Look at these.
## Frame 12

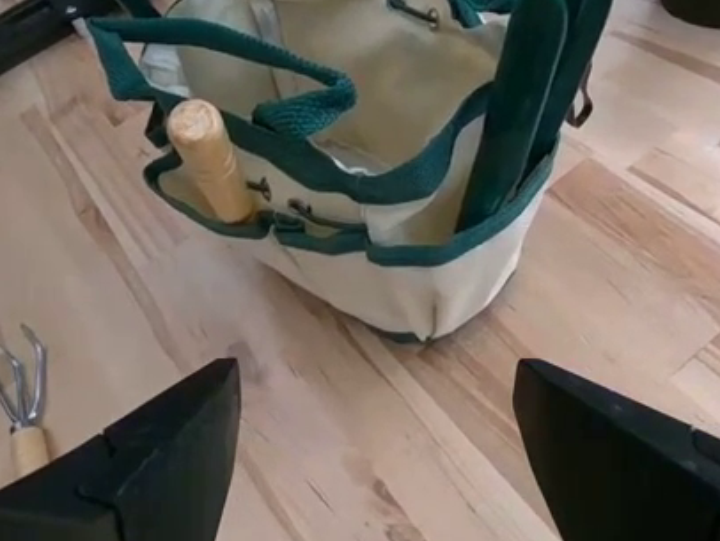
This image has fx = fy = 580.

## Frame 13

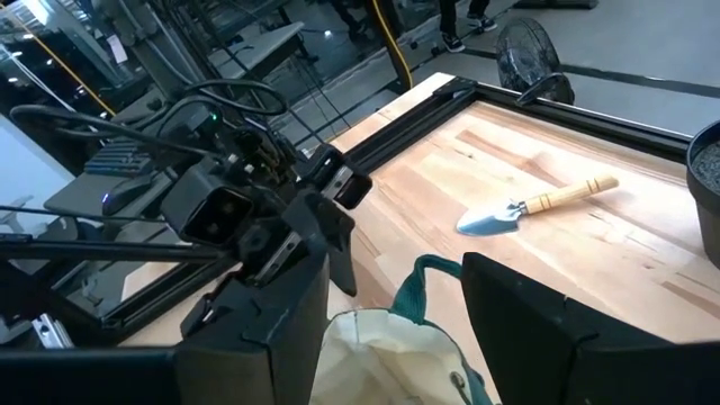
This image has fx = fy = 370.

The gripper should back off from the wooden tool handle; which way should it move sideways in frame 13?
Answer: left
